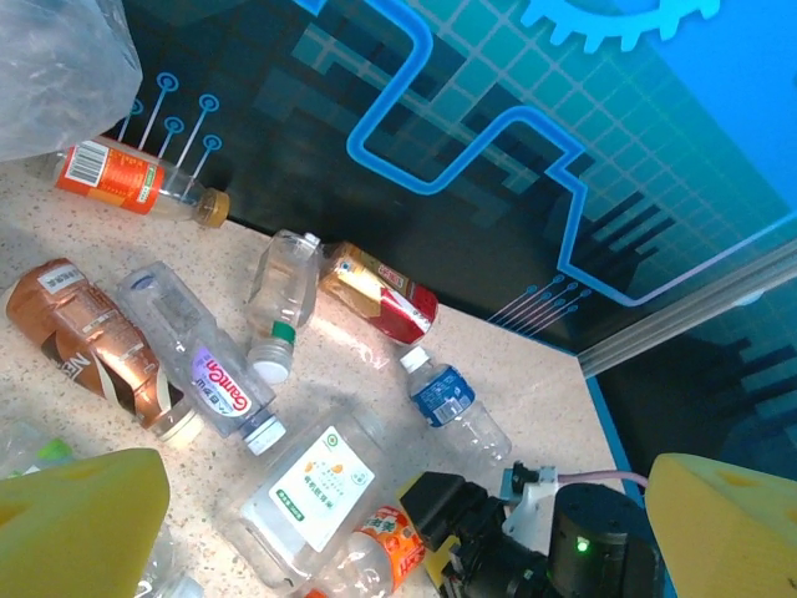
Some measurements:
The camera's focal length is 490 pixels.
Operator: How far must I push the gripper forward so the fingertips line up with the orange-labelled bottle located at (130, 181)?
A) 21.6 cm
B) 36.0 cm
C) 60.0 cm
D) 100.0 cm
Robot: B)
Operator: Is the orange-labelled bottle located at (130, 181) on the gripper's right or left side?
A) right
B) left
Robot: B)
